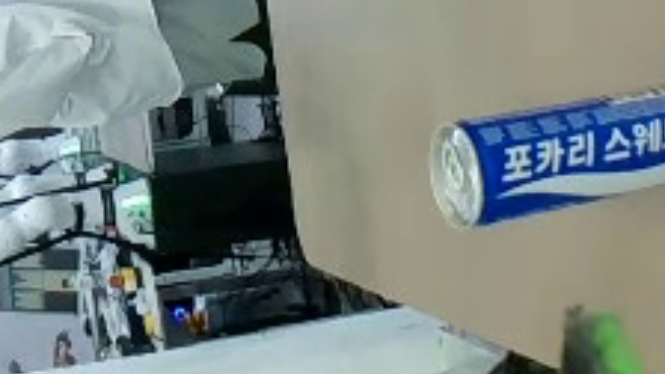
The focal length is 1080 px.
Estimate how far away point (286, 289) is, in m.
3.623
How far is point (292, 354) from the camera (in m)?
1.976
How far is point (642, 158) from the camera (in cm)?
51.0
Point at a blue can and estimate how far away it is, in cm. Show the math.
Pixel: (509, 164)
Edges: (554, 108), (572, 202)
Size in the image = sqrt((572 - 554)**2 + (202 - 108)**2) = 96 px
Real size ~ 4.6 cm
Distance = focal length * real size / size in the image = 1080 * 4.6 / 96 = 51.8 cm
